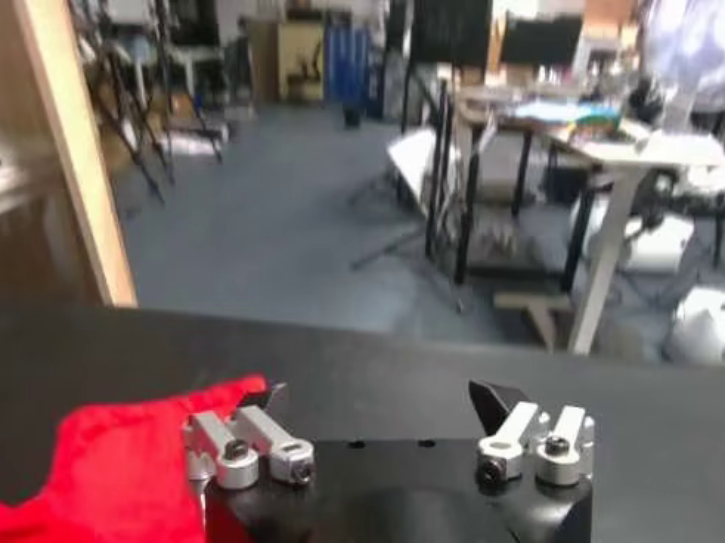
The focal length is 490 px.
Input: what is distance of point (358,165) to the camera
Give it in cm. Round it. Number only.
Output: 375
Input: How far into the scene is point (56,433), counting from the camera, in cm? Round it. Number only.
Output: 32
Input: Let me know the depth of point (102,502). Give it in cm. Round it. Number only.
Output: 28
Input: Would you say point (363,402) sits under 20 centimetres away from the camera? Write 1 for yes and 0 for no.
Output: 0
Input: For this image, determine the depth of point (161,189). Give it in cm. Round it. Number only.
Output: 319
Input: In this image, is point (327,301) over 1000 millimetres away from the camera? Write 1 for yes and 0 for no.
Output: 1
